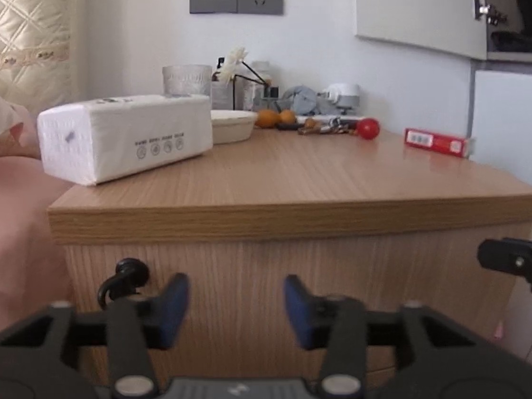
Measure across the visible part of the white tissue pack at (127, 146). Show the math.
Actual span ≈ 5.9 cm
Opposite edges: (121, 96), (131, 175)
Span in the image = √((131 - 121)² + (175 - 96)²) = 80 px
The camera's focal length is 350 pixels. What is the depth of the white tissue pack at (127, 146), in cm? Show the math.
Distance = focal length × actual span / span in the image = 350 × 5.9 / 80 = 25.8 cm
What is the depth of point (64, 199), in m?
0.210
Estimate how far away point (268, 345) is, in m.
0.251
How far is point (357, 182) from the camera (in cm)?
24.4
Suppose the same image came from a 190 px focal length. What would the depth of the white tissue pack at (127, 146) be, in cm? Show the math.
Distance = focal length × actual span / span in the image = 190 × 5.9 / 80 = 14.0 cm
